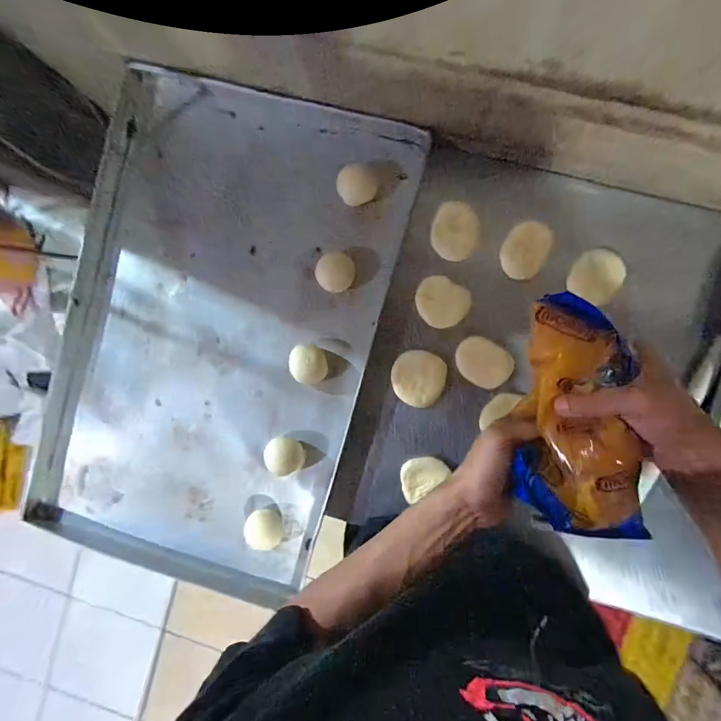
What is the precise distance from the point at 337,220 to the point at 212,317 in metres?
0.23

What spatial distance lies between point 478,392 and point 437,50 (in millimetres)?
407

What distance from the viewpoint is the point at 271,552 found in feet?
1.88

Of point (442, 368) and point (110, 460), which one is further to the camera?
point (110, 460)

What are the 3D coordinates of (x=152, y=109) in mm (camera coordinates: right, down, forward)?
(-304, -367, 551)

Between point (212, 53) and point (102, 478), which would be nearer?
point (212, 53)

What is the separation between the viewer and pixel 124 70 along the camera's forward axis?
20.92 inches

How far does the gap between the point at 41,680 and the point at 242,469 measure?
2057 millimetres

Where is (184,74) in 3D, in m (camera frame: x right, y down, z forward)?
(-0.248, -0.402, 0.530)

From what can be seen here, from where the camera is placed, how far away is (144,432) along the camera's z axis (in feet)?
1.87

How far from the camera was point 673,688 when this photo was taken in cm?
69.1

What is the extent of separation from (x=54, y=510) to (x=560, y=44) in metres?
0.90

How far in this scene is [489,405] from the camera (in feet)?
1.76

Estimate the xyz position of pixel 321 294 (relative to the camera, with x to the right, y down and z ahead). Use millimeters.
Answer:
(-56, -95, 543)

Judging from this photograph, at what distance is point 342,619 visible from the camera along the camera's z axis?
0.33m

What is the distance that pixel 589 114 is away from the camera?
39.6 centimetres

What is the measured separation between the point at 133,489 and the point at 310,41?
0.68 metres

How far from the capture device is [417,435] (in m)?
0.56

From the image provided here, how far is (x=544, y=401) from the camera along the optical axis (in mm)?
322

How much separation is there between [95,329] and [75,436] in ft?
0.56

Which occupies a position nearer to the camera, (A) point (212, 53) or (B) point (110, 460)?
(A) point (212, 53)
